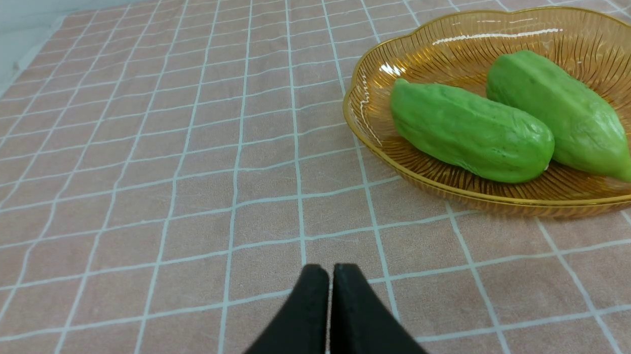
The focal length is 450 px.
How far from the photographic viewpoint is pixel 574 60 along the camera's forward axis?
1.223ft

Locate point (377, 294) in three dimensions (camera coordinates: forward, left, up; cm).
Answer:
(25.5, -3.5, -6.6)

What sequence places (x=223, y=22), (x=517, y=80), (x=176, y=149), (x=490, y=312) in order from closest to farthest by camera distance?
(x=490, y=312)
(x=517, y=80)
(x=176, y=149)
(x=223, y=22)

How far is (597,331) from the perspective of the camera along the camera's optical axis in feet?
0.725

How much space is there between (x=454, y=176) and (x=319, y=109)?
145 millimetres

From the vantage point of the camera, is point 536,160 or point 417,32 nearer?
point 536,160

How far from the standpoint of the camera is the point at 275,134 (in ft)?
1.255

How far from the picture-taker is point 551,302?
0.772 feet

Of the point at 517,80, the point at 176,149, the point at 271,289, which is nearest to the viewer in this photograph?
the point at 271,289

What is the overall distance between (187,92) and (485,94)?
0.929 feet

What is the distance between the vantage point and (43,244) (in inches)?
12.86

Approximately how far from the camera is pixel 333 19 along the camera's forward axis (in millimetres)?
539

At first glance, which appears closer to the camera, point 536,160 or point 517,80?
point 536,160

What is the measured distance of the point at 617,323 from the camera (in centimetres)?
22.2

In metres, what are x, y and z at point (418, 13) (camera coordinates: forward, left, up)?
(0.517, -0.116, 0.185)

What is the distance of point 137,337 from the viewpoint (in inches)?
10.16

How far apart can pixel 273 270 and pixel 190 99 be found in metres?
0.238

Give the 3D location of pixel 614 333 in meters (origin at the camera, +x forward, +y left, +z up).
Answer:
(0.219, -0.145, -0.076)

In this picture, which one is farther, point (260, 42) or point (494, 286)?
point (260, 42)

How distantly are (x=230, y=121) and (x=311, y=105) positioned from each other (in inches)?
2.92

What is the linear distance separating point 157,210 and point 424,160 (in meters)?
0.197

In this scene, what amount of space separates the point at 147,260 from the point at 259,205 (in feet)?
0.269

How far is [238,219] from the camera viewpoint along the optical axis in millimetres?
314
